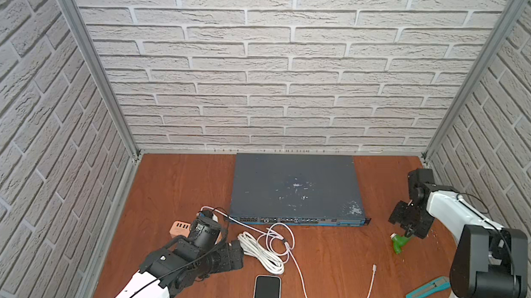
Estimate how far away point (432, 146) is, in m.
1.217
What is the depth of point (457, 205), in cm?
61.9
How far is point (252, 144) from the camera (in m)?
1.242
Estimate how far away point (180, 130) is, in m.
1.185
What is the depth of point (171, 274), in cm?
53.0
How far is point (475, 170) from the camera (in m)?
0.997
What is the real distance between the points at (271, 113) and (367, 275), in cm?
63.2
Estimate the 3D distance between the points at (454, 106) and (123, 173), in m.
1.240
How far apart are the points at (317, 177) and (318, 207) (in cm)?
13.5
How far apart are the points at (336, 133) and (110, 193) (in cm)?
86.1
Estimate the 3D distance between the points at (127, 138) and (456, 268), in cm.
112.3
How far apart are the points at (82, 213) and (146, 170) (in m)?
0.305
